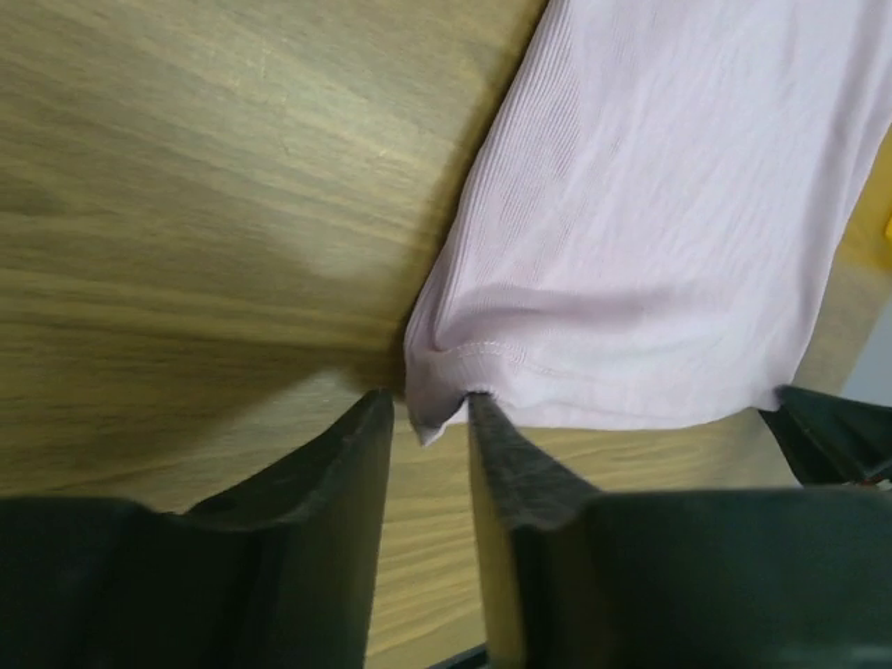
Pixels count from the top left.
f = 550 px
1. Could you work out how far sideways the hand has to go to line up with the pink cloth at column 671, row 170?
3.9 inches right
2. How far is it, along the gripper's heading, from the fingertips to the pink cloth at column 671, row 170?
4.7 inches
